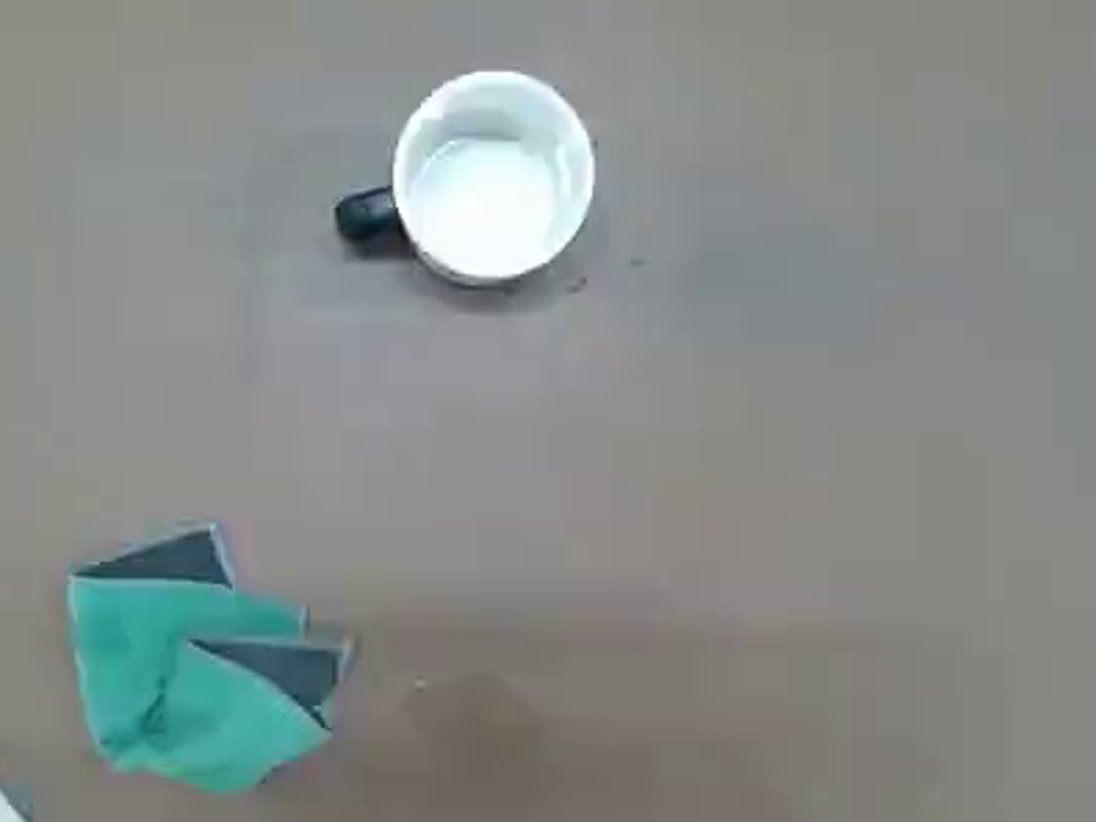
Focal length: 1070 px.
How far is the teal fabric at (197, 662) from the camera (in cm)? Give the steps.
Actual span: about 11.7 cm
Edge pixels: (191, 783), (202, 584)
Span in the image = sqrt((202 - 191)^2 + (783 - 584)^2) = 199 px
Distance = focal length * actual span / span in the image = 1070 * 11.7 / 199 = 62.9 cm
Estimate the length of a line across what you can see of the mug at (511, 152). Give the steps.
Actual span: about 9.8 cm
Edge pixels: (424, 258), (560, 94)
Span in the image = sqrt((560 - 424)^2 + (258 - 94)^2) = 213 px
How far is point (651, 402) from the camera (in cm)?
60.9
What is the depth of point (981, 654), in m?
0.635
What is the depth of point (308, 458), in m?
0.614
